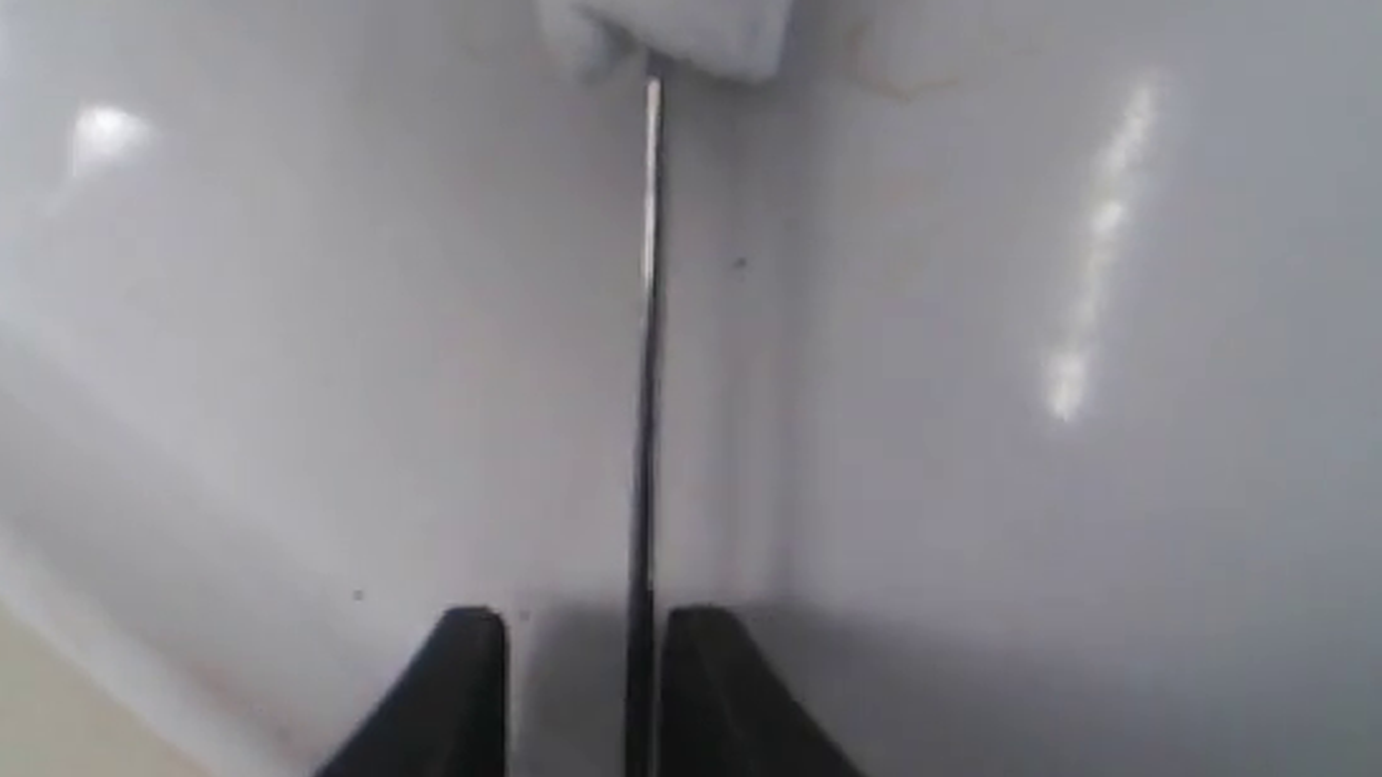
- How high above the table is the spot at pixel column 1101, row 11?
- 0.0 cm
